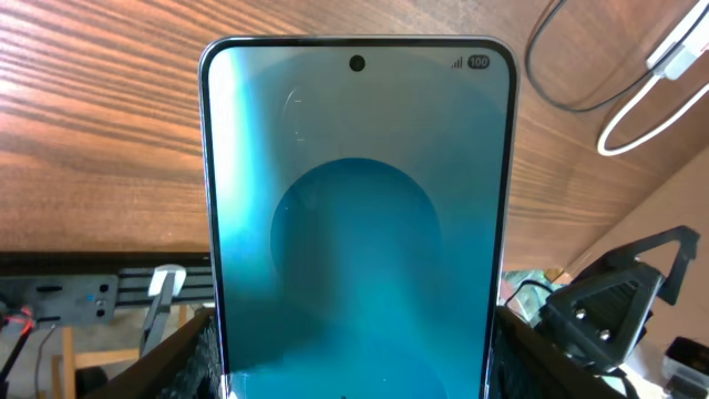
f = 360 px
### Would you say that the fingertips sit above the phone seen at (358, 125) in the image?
No.

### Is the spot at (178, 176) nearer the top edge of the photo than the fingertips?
Yes.

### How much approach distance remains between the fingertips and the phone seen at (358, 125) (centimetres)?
1.0 centimetres or so.

